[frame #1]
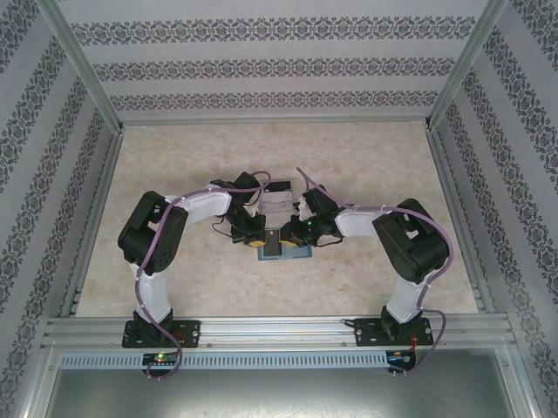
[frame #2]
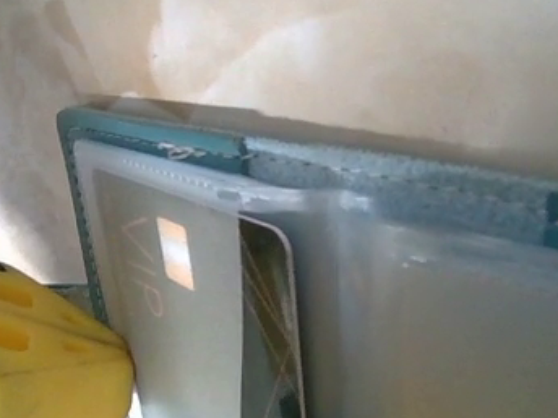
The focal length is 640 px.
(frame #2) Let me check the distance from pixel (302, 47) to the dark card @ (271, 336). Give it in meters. It comes to 0.040 m.
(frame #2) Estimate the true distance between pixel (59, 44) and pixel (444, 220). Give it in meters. About 0.089 m apart.
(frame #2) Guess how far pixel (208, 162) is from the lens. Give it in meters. It's roughly 0.093 m from the lens.
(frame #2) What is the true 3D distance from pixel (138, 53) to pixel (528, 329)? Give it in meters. approx 0.074 m
